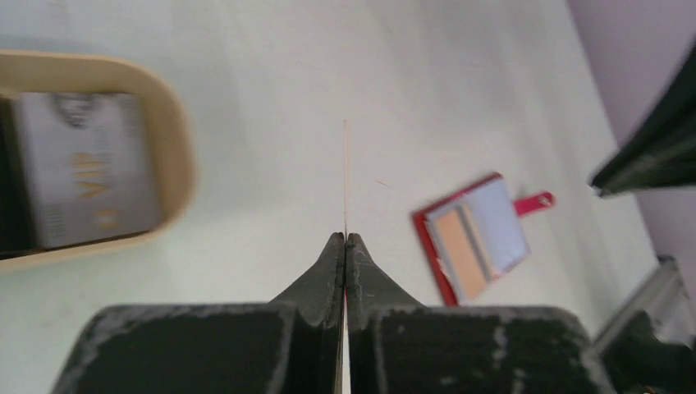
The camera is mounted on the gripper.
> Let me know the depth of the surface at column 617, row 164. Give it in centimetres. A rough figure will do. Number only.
27
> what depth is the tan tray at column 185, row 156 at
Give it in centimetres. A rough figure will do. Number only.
21
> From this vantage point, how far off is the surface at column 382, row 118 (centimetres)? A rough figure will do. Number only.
34
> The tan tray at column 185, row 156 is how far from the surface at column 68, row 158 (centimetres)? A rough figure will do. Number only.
6
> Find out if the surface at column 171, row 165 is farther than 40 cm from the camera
No.
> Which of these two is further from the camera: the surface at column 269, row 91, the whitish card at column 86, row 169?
surface at column 269, row 91
